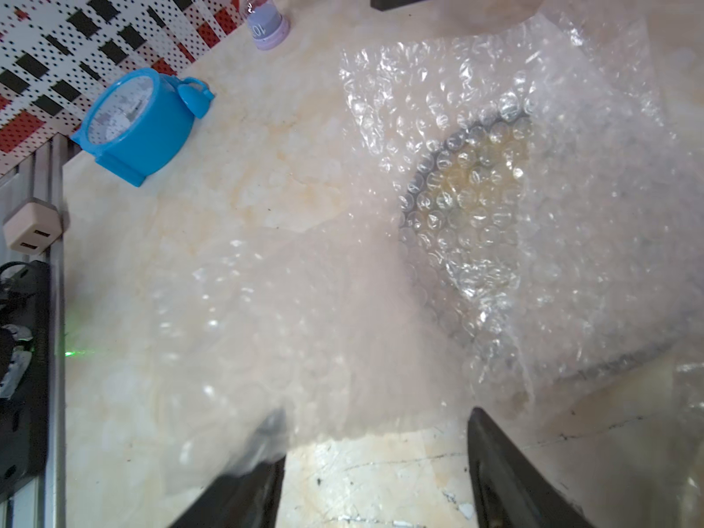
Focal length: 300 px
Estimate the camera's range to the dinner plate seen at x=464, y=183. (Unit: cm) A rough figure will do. 19 centimetres.
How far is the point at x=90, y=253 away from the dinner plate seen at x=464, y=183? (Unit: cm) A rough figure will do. 37 centimetres.
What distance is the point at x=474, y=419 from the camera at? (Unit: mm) 95 millimetres.
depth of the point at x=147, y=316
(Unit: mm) 262 millimetres.
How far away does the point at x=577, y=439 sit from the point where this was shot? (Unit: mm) 130 millimetres.
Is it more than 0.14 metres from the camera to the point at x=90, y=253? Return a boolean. True
